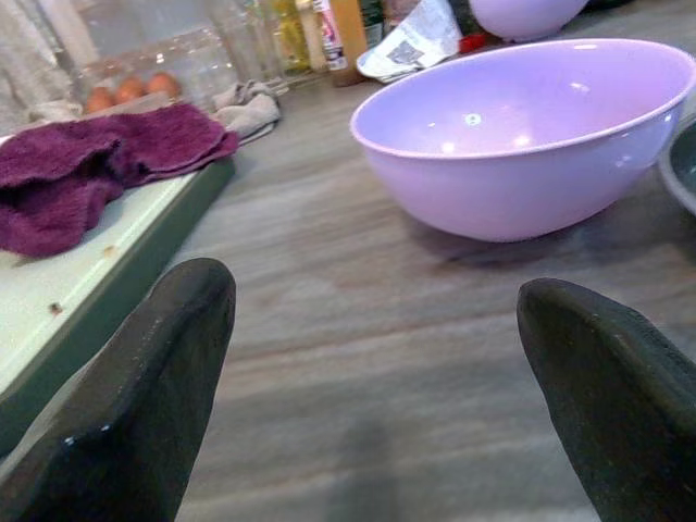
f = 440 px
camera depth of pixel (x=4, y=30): 0.702 m
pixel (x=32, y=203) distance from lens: 0.268 m
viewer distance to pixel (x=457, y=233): 0.192 m
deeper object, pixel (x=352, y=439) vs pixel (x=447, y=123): Pixel (x=447, y=123)
